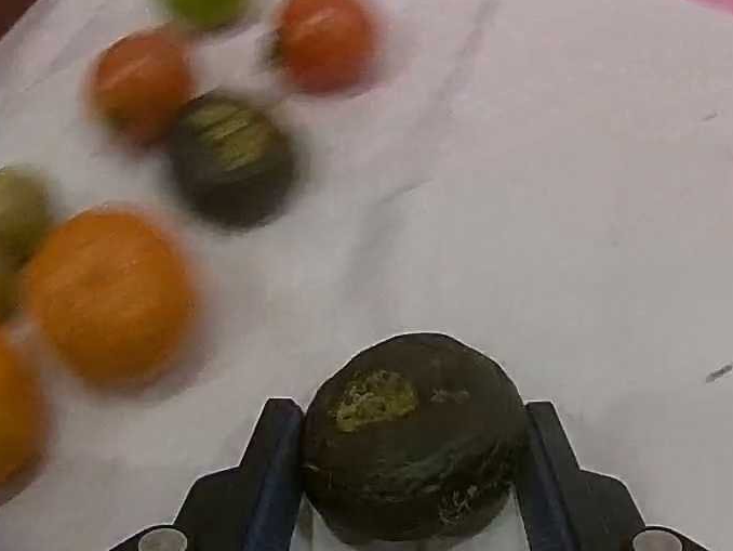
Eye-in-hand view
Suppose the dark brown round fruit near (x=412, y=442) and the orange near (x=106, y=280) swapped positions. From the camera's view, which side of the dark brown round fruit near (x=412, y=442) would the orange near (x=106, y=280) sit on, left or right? right
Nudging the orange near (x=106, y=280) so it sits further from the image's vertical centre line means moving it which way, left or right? left
